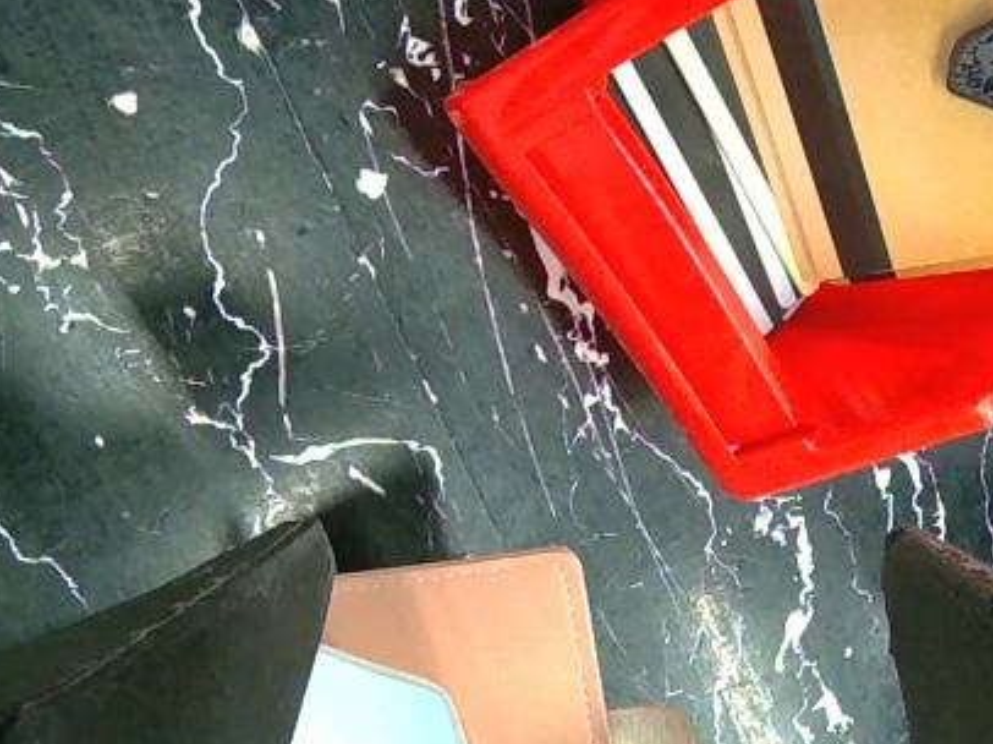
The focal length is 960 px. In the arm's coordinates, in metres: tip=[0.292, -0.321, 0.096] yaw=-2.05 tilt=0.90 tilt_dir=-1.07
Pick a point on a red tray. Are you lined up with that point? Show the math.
Red tray: at (886, 368)
Where the gripper would land if it went straight down: (391, 454)
Error right in the image ≈ 0.103 m
Error up in the image ≈ 0.019 m
Image right, in the arm's axes = (cos(yaw), sin(yaw)) = (cos(-2.05), sin(-2.05)) = (-0.461, -0.887)
Image up, in the arm's axes = (-sin(yaw), cos(yaw)) = (0.887, -0.461)
Move = error right × image right + error up × image up = 0.103 × (-0.461, -0.887) + 0.019 × (0.887, -0.461) = (-0.031, -0.100) m
Goal = tip + move = (0.292, -0.321) + (-0.031, -0.100) = (0.261, -0.421) m
Length of the move = √((-0.031)² + (-0.100)²) = 0.105 m
Lined up (within 0.02 m)? 0.105 ≥ 0.02, so no
